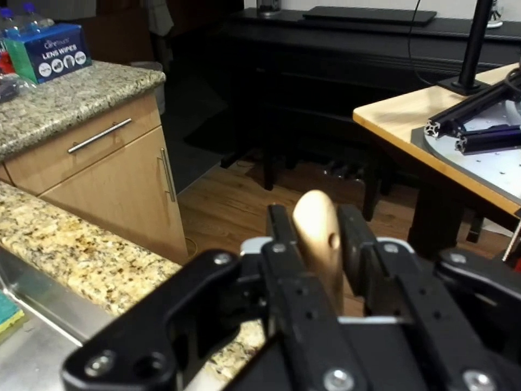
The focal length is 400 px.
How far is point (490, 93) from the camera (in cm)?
73.3
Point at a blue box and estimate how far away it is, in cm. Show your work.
Pixel: (48, 53)
Opposite edges: (13, 63), (85, 43)
Size in the image = sqrt((85 - 13)**2 + (63 - 43)**2) = 75 px
Real size ~ 20.3 cm
Distance = focal length * real size / size in the image = 400 * 20.3 / 75 = 108.3 cm
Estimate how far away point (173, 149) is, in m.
2.422
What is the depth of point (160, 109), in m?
2.797
